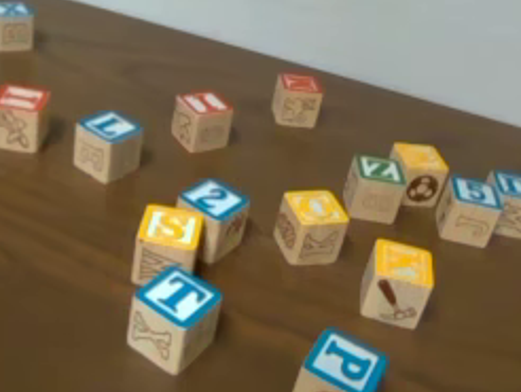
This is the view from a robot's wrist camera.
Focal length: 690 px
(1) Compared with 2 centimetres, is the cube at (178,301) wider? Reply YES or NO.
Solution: YES
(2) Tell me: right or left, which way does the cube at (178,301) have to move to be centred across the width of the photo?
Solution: right
